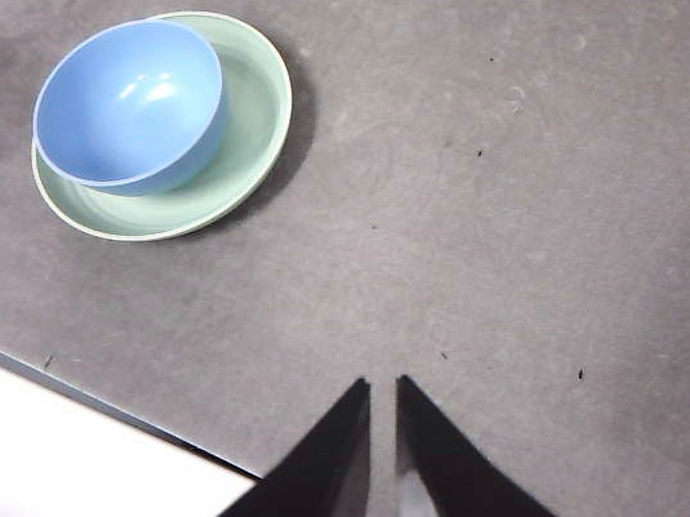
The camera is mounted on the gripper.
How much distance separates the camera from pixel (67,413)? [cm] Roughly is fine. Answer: 39
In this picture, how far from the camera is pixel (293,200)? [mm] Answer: 425
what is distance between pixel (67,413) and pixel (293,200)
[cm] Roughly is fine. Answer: 20
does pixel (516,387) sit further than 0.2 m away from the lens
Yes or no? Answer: yes
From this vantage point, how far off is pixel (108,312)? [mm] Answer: 417
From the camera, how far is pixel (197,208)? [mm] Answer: 429
